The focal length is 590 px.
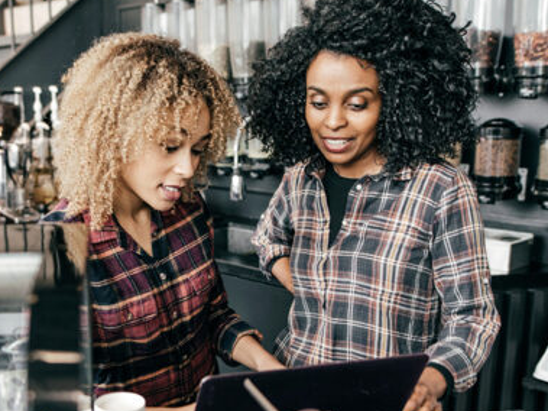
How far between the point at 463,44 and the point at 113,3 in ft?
9.51

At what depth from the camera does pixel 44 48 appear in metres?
3.70

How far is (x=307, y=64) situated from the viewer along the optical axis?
1457 mm

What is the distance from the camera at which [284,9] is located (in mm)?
2439

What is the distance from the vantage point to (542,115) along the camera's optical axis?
1.94 m

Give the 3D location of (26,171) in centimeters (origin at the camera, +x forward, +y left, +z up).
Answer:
(261, 111, 15)

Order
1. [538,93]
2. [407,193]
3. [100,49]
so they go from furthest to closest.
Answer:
[538,93] > [407,193] > [100,49]

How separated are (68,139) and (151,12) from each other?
2156mm

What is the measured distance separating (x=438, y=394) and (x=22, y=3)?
5152 mm

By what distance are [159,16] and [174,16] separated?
0.16m

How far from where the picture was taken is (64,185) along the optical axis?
114 cm

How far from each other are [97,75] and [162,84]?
0.13 metres

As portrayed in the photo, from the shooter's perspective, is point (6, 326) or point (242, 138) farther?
point (242, 138)

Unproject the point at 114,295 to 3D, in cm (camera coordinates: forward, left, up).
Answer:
(111, 30, -17)

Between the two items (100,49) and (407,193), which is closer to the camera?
(100,49)

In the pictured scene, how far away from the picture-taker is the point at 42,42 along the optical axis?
3686 millimetres

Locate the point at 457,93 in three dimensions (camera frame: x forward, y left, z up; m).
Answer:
(1.40, -0.43, 0.26)

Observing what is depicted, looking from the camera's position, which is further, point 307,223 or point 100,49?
point 307,223

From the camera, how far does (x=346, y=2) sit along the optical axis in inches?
55.2

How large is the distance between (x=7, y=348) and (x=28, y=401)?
0.27 ft

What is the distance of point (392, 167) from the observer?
135 cm

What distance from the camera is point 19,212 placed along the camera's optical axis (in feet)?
8.29

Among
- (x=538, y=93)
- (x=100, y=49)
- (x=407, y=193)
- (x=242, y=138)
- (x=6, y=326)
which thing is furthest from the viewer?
(x=242, y=138)
